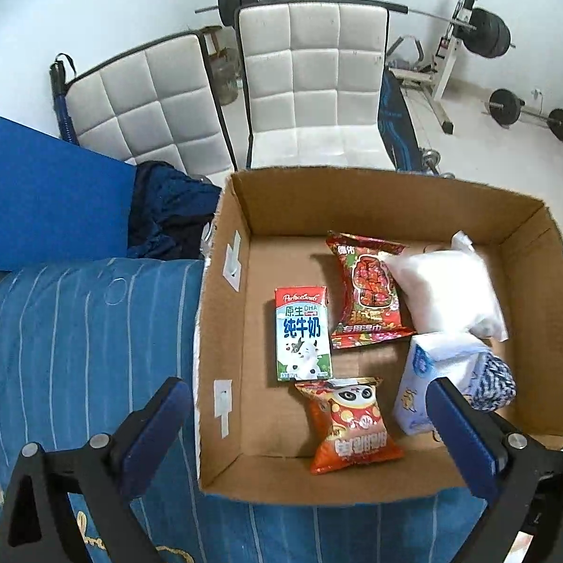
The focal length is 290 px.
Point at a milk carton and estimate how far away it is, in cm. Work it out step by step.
Pixel: (302, 344)
Endpoints: (300, 286), (304, 379)
Apparent size = sqrt((304 - 300)^2 + (379 - 286)^2) = 93 px
Physical size: about 8.5 cm
Distance = focal length * physical size / apparent size = 290 * 8.5 / 93 = 26.5 cm
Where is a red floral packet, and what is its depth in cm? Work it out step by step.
Pixel: (370, 317)
Endpoints: (362, 236), (373, 342)
Apparent size = sqrt((373 - 362)^2 + (342 - 236)^2) = 107 px
Physical size: about 10.3 cm
Distance = focal length * physical size / apparent size = 290 * 10.3 / 107 = 27.9 cm
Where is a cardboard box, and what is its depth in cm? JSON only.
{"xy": [274, 219], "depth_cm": 28.8}
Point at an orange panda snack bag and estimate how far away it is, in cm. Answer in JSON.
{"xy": [344, 410], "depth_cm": 22.3}
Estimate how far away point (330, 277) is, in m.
0.30
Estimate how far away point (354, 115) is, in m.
0.76
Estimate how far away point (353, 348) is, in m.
0.28
